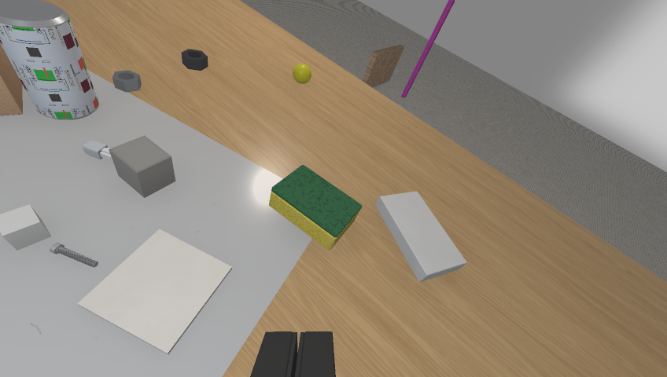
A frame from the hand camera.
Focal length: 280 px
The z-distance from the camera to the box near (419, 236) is 38 cm.
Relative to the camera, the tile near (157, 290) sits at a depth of 27 cm.
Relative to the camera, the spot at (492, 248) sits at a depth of 44 cm.
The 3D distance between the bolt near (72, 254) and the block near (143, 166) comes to 10 cm.
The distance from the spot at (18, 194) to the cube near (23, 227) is 7 cm.
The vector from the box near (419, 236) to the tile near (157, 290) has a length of 30 cm.
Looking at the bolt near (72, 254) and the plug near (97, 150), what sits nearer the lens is the bolt.
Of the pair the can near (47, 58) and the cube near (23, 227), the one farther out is the can.
